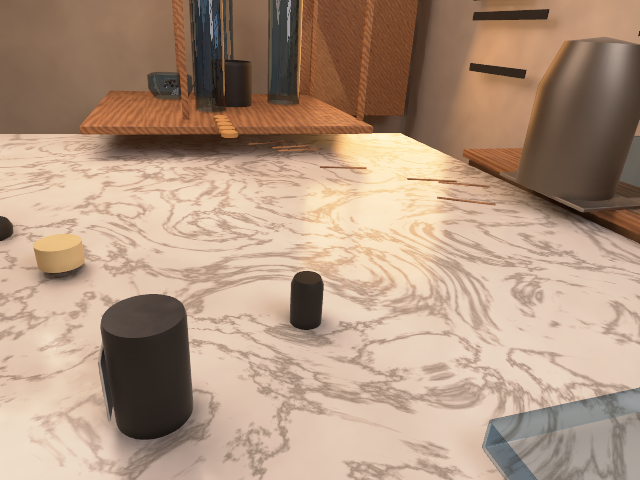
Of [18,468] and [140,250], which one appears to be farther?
[140,250]

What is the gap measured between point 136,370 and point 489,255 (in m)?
1.036

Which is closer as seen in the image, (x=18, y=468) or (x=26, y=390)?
(x=18, y=468)

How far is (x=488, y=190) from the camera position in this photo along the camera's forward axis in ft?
6.324

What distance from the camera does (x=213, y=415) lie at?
0.723 m

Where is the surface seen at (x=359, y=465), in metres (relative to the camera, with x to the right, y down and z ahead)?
(0.056, 0.322, 0.654)

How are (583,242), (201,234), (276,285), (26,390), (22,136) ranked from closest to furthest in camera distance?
1. (26,390)
2. (276,285)
3. (201,234)
4. (583,242)
5. (22,136)

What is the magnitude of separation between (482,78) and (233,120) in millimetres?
1717

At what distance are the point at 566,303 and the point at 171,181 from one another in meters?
1.415

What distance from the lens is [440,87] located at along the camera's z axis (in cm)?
345.0

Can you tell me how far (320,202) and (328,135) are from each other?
4.037 feet

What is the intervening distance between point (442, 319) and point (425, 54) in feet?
10.277

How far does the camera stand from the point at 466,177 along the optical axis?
209.5cm

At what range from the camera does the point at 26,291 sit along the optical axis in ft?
3.339

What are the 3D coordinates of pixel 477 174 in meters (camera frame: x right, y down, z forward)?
(0.741, -0.308, 2.155)

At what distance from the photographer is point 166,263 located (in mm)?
1174

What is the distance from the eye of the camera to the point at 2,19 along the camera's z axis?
2.941 meters

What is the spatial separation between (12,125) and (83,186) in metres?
2.070

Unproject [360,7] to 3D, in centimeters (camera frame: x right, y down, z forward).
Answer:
(28.7, -164.6, 324.3)

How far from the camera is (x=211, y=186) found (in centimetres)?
176.5

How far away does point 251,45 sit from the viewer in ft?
11.262

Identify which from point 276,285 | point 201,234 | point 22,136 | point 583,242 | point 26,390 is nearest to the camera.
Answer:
point 26,390

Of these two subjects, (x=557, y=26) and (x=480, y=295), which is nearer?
(x=480, y=295)
